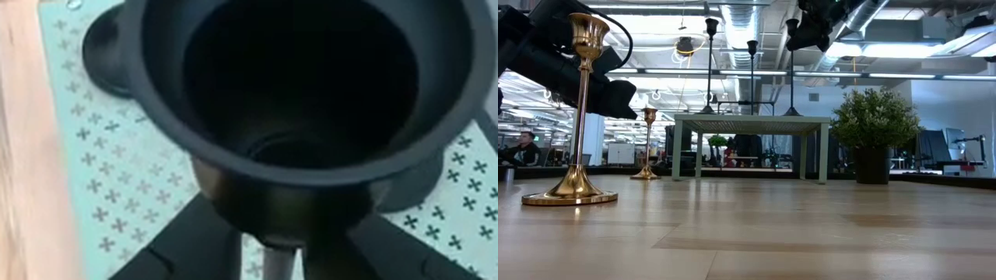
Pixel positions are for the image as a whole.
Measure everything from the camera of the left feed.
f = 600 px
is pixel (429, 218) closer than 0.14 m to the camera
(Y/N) N
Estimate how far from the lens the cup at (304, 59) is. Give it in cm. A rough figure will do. about 9 cm
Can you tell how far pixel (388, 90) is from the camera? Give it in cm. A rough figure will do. about 9 cm
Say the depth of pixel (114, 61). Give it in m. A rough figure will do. about 0.32 m
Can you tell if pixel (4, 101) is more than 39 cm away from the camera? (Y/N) Y
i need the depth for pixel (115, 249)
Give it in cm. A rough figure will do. about 28 cm
